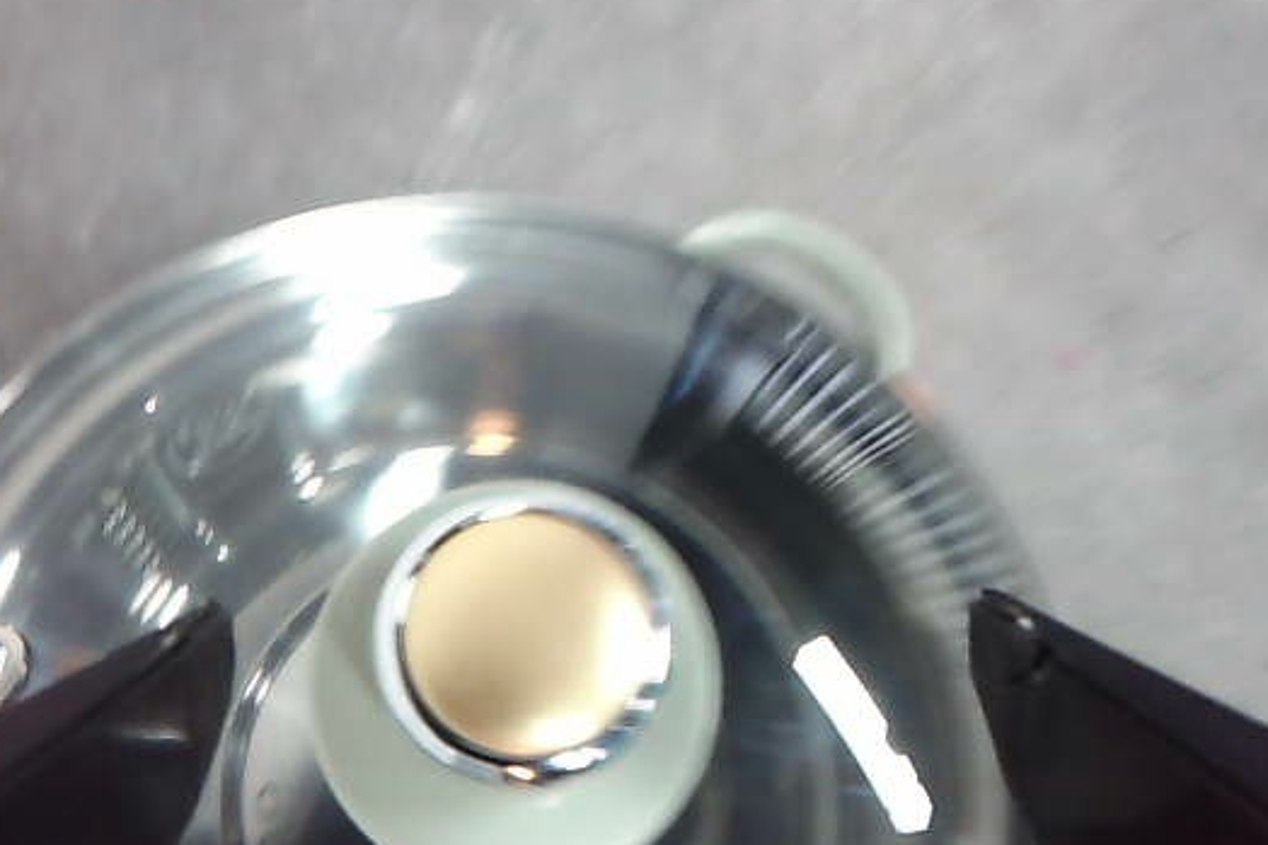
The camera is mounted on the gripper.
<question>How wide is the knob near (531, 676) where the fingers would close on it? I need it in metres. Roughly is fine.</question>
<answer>About 0.07 metres across.</answer>
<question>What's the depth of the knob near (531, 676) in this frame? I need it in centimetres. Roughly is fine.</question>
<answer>That's 17 centimetres.</answer>
